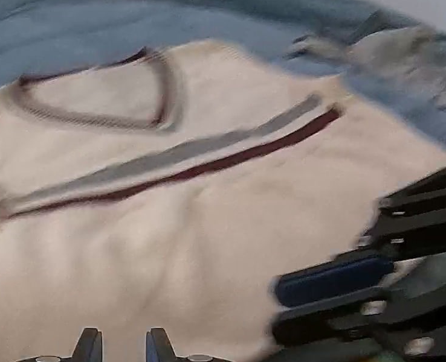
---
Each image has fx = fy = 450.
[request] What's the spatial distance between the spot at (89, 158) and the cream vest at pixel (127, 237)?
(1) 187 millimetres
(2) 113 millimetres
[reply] 2
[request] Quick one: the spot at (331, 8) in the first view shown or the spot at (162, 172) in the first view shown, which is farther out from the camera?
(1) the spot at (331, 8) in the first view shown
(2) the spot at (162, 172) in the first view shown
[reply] 1
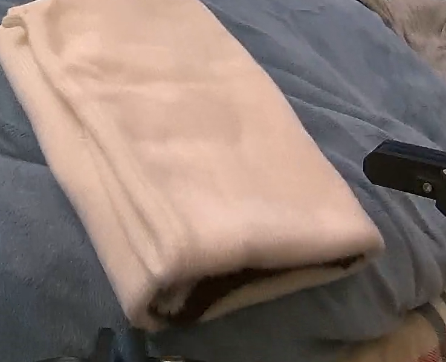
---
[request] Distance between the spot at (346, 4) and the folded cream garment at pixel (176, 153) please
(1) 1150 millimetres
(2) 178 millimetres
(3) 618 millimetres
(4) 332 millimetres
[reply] 4
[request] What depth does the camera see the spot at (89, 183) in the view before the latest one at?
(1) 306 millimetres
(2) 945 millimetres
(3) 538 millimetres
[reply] 1
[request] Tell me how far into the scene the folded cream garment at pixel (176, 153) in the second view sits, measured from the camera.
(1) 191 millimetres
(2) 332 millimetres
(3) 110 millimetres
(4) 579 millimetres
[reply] 1
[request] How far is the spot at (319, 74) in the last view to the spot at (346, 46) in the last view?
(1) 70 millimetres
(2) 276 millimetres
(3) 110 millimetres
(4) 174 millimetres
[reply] 1
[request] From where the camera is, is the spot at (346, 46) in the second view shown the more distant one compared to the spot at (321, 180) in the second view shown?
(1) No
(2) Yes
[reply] 2
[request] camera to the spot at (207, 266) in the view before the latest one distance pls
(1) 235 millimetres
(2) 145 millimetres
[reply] 1
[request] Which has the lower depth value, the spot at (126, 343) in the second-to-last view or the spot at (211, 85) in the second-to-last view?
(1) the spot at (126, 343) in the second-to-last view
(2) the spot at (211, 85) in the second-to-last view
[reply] 1
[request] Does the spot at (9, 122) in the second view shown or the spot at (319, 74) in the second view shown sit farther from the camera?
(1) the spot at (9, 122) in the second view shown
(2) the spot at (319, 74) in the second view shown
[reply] 2
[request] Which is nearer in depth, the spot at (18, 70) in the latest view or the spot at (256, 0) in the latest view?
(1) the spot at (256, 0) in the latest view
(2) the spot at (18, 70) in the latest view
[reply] 2
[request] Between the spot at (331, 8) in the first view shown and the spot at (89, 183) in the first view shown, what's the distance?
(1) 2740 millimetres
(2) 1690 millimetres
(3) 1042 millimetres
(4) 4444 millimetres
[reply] 3
